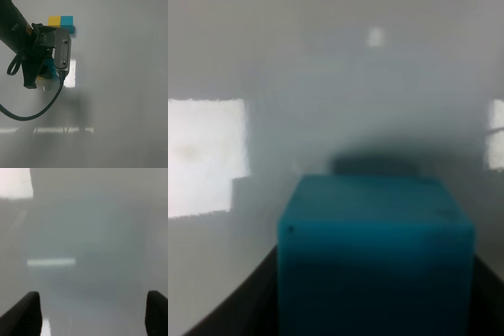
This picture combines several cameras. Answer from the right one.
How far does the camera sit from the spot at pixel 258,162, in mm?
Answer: 122 mm
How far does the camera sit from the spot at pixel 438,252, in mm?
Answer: 72 mm
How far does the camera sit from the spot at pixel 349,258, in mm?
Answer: 72 mm
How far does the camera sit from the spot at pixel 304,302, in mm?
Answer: 71 mm
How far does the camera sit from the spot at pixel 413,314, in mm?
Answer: 71 mm
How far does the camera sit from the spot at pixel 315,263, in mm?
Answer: 72 mm
